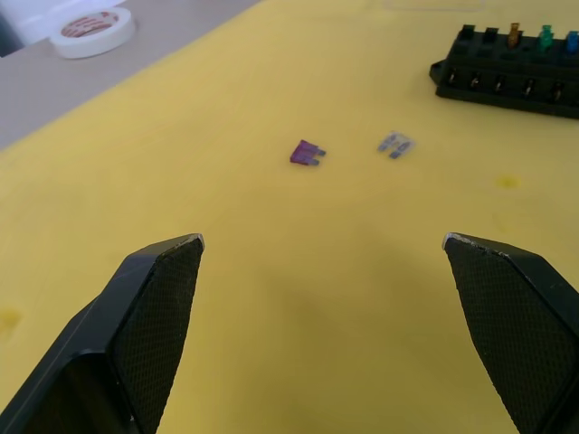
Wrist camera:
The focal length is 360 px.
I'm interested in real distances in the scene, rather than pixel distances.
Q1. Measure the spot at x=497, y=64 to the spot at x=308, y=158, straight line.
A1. I get 135 millimeters.

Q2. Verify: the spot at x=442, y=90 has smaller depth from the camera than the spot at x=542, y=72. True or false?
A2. false

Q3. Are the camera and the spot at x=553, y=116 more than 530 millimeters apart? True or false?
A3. false

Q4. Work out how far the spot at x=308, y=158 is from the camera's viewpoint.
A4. The spot at x=308, y=158 sits about 227 millimeters away.

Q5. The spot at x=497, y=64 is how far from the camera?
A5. About 224 millimeters from the camera.

